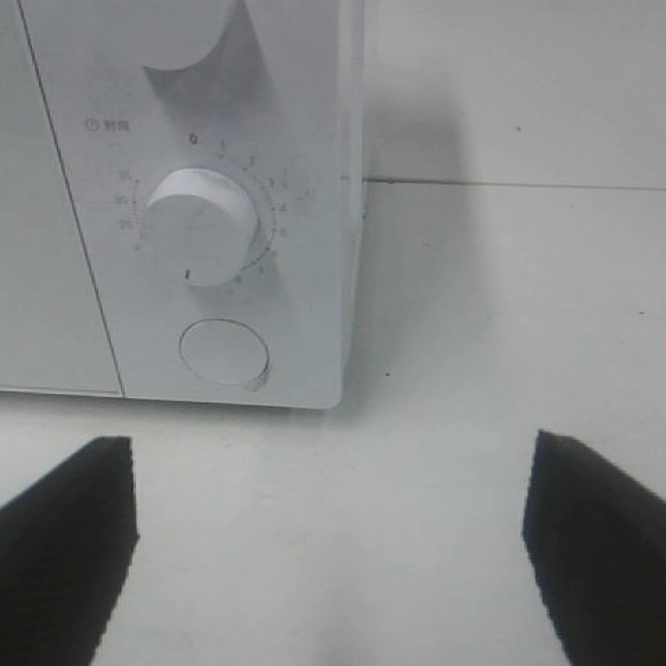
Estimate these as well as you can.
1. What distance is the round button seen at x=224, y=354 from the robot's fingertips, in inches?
About 6.5 in straight-line.
